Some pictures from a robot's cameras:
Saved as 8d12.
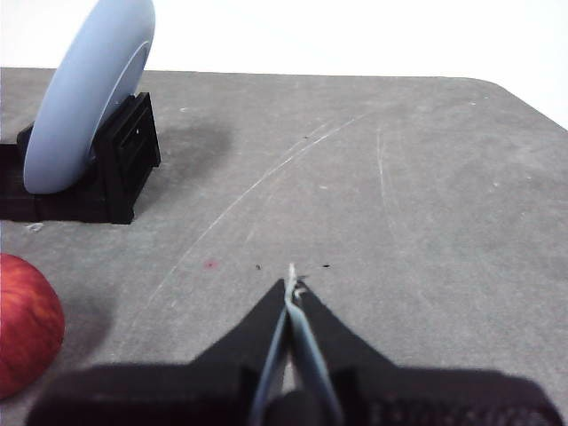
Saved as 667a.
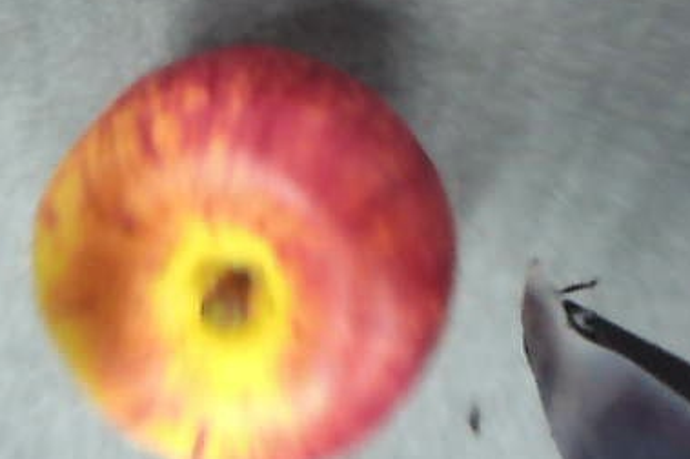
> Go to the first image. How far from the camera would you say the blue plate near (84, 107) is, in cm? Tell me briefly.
About 27.0 cm.
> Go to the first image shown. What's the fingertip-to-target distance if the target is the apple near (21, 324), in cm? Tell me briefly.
It measures 14.6 cm.
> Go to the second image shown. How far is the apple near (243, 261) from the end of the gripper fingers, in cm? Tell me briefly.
Looks like 1.1 cm.
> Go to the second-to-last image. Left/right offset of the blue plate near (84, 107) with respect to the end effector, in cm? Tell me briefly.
Something like 13.8 cm to the left.
